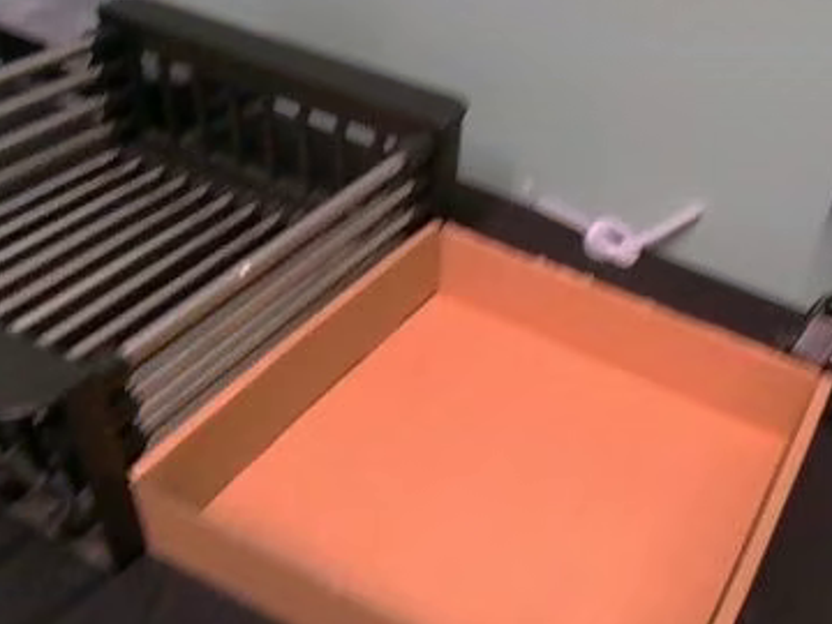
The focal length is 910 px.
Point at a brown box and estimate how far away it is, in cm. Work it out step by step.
Position in the image: (504, 477)
Opposite edges: (262, 360), (743, 601)
Size in the image = √((743 - 262)² + (601 - 360)²) = 538 px
Real size ≈ 20.1 cm
Depth = focal length · real size / size in the image = 910 · 20.1 / 538 = 34.0 cm
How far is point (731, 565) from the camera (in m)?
0.36
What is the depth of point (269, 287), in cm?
34.6
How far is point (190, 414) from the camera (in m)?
0.33
